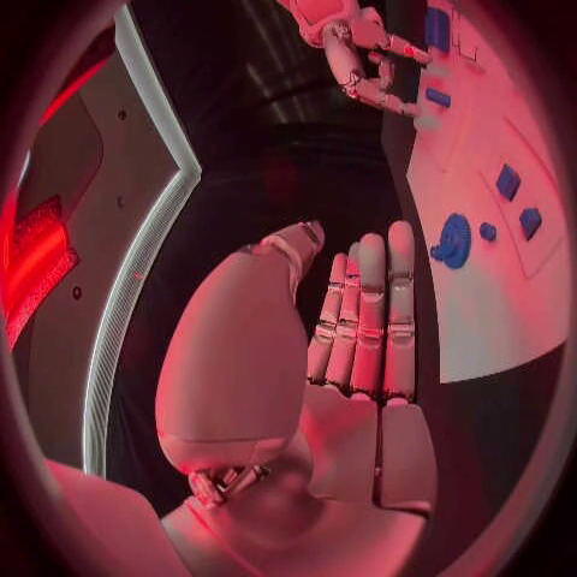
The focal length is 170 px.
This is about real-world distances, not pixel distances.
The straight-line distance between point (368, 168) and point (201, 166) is 161.7 cm.
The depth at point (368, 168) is 86.4 cm.
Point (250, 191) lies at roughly 105.1 cm from the camera.
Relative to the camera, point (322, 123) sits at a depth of 86.0 cm.
